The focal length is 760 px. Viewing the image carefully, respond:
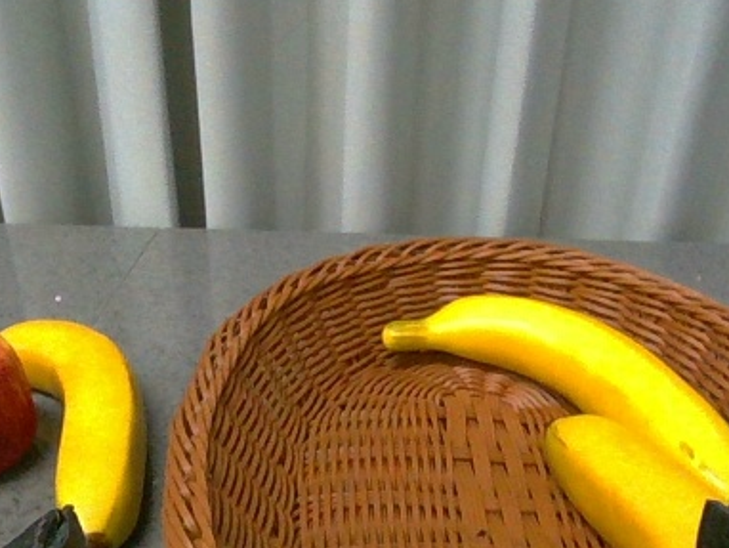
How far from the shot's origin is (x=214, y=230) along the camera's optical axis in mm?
627

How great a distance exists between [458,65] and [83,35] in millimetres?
299

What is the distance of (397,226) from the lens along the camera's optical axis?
0.66 meters

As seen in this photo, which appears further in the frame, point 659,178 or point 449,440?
point 659,178

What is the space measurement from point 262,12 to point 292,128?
9.3cm

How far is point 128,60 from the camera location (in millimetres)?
584

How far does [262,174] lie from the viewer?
641mm

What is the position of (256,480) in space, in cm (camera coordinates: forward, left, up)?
(29.6, 4.3, -8.3)

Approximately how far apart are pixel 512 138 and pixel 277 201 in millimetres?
198

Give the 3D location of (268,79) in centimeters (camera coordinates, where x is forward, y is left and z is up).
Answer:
(61.1, 7.7, 15.2)

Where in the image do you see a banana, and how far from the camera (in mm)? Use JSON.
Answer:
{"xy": [98, 422], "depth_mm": 316}

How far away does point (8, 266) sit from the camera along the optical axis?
546mm

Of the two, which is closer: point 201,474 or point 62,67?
point 201,474

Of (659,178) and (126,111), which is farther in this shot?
(659,178)

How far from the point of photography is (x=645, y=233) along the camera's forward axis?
666mm

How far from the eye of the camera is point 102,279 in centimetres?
53.2

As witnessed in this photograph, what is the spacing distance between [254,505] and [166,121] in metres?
0.40

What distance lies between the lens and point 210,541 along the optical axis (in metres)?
0.22
